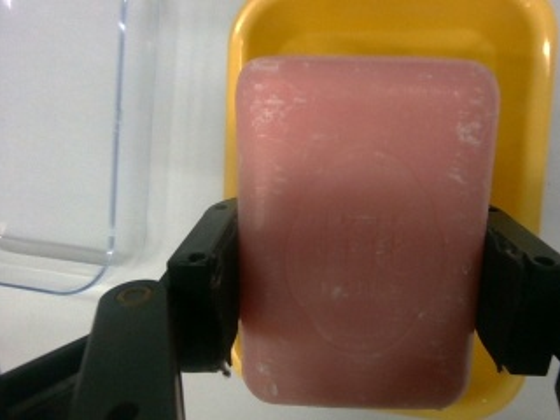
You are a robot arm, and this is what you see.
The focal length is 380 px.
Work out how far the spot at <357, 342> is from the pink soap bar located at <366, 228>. About 2.3 centimetres.
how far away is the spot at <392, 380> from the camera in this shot Looks like 7.3 centimetres.
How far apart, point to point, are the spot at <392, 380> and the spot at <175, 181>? roughly 12.3 centimetres
